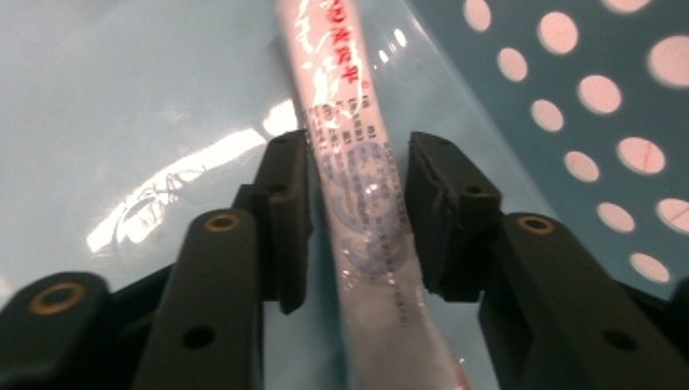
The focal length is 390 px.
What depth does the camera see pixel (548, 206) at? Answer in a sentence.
Relative to the camera, pixel (548, 206) sits at a depth of 5 in.
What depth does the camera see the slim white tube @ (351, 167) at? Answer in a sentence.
Relative to the camera, the slim white tube @ (351, 167) sits at a depth of 3 in.
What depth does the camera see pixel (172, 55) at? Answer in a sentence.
Relative to the camera, pixel (172, 55) sits at a depth of 4 in.
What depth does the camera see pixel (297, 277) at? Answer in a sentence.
Relative to the camera, pixel (297, 277) sits at a depth of 3 in.
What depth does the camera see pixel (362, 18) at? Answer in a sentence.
Relative to the camera, pixel (362, 18) sits at a depth of 4 in.
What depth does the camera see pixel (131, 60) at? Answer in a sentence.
Relative to the camera, pixel (131, 60) sits at a depth of 4 in.
